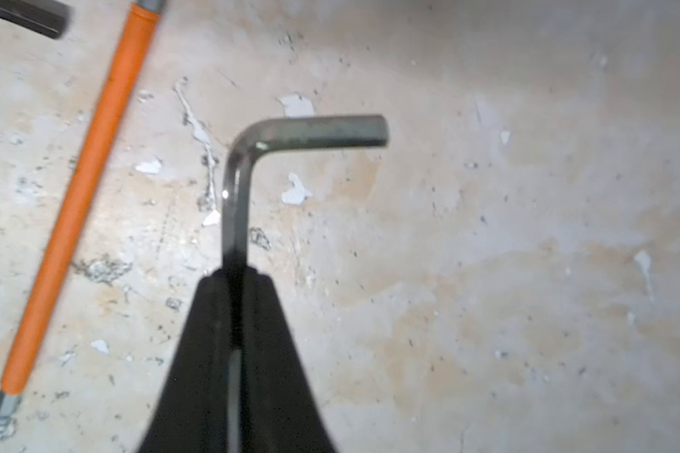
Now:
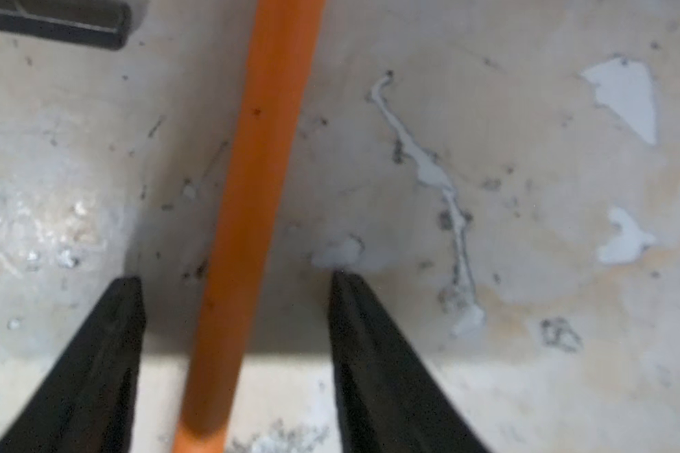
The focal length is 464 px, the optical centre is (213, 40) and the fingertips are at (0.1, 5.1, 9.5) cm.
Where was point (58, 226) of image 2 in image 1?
[14, 121]
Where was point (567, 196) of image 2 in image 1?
[268, 161]
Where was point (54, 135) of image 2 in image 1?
[20, 75]
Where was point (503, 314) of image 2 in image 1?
[230, 219]
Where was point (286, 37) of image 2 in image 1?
[129, 49]
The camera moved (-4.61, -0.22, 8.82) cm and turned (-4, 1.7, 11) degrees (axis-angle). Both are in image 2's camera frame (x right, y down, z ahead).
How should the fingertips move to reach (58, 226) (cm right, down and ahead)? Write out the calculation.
Match in image 1: (14, 121)
Lens distortion: small
Without the rotation = (14, 121) rotated by (4, -1.7, -11) degrees = (16, 127)
Parallax in y = 127 - 226 = -99 px
Pixels from centre = 127 - 40 = 87 px
Depth = (focal length * move down - pixels from centre * move ahead) / parallax = (464 * (-0.22) - 87 * 8.82) / (-99) = (-102.08 - 767.34) / (-99) = -869.42 / (-99) = 8.8 cm
Right of the camera ≈ -2.9 cm
Down from the camera ≈ 3.3 cm
From the fingertips = (right, down, depth) - fingertips = (-2.9, 3.3, 8.8) - (0.1, 5.1, 9.5) = (-3.0, -1.8, -0.7) cm
Is that point where the fingertips would close? no
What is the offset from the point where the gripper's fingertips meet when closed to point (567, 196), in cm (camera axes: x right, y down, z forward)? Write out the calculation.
Match in image 1: (268, 161)
Lens distortion: small
Without the rotation = (268, 161) rotated by (4, -1.7, -11) degrees = (272, 116)
Parallax in x = 272 - 567 = -295 px
Pixels from centre = 272 - 213 = 59 px
Depth = (focal length * move right - pixels from centre * move ahead) / parallax = (464 * (-4.61) - 59 * 8.82) / (-295) = (-2139.04 - 520.38) / (-295) = -2659.42 / (-295) = 9.0 cm
Right of the camera ≈ 6.9 cm
Down from the camera ≈ 2.8 cm
From the fingertips = (right, down, depth) - fingertips = (6.9, 2.8, 9.0) - (0.1, 5.1, 9.5) = (6.8, -2.3, -0.5) cm
Is that point where the fingertips would close? no
